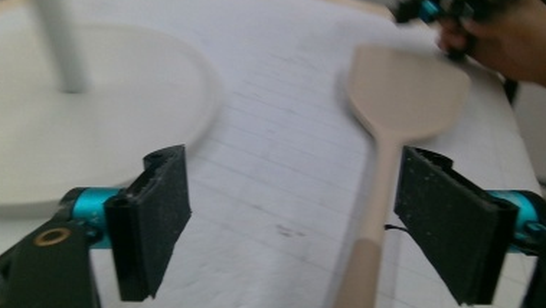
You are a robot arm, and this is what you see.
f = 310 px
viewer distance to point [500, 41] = 31.5 centimetres.
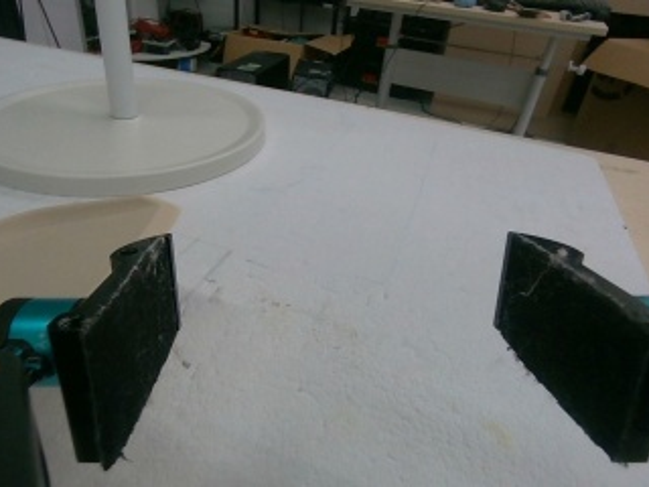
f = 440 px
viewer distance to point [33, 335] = 6.7 centimetres.
